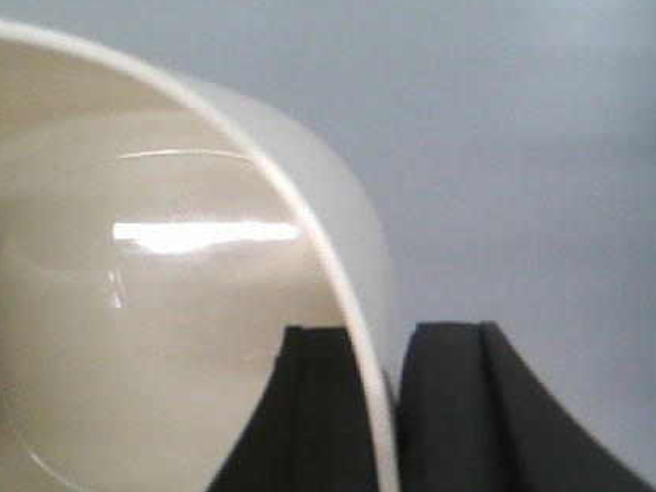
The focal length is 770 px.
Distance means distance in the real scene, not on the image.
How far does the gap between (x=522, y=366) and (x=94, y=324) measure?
0.368 feet

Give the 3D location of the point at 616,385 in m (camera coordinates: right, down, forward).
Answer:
(0.393, 0.190, 1.056)

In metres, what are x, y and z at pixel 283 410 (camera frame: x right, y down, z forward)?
(-0.005, 0.019, 0.096)

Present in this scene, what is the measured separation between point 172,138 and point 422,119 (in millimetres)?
1203

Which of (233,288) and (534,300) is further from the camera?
(534,300)

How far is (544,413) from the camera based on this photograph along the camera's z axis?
0.092 meters

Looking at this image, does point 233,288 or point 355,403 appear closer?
point 355,403

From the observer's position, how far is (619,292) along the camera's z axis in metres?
1.124

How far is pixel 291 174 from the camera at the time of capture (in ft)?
0.344

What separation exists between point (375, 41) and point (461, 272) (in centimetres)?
53.2

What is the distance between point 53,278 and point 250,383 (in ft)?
0.163

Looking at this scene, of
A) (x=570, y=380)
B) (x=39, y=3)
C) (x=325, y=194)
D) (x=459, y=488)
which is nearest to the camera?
(x=459, y=488)

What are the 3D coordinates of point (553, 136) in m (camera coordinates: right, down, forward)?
(0.388, -0.187, 1.295)

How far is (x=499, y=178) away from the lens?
1.253 metres

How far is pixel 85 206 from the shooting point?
17.3cm

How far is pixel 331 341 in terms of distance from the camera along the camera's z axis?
10.8 cm

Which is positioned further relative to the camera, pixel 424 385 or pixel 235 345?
pixel 235 345

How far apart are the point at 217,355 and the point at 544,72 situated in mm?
1314

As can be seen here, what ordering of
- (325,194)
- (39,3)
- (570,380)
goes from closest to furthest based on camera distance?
1. (325,194)
2. (570,380)
3. (39,3)

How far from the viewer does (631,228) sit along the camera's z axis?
46.51 inches

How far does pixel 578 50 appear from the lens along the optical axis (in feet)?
4.604

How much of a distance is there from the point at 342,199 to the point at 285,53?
1.367 m

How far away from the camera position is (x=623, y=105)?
1322 mm
